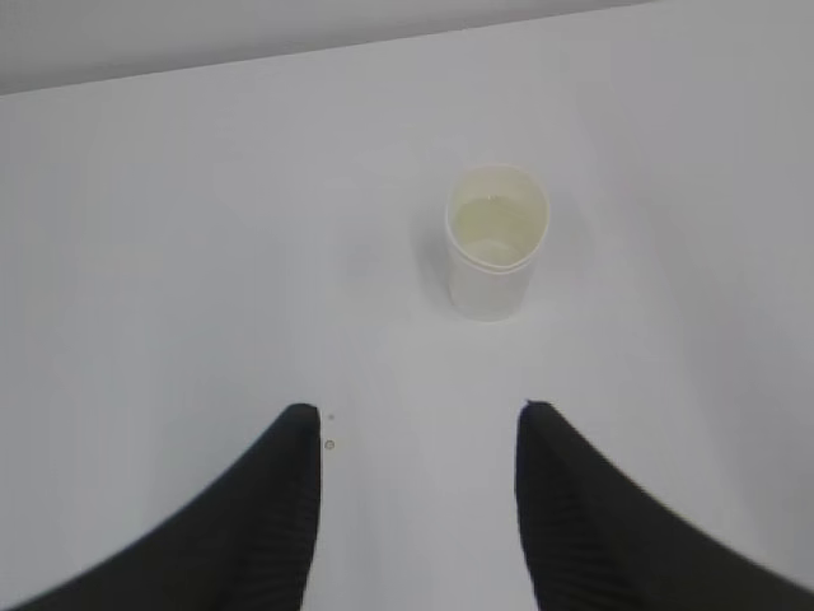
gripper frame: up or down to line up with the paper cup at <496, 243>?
down
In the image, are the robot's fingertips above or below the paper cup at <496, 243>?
below
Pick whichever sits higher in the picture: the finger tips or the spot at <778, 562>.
the finger tips
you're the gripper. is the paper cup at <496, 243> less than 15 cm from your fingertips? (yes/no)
no
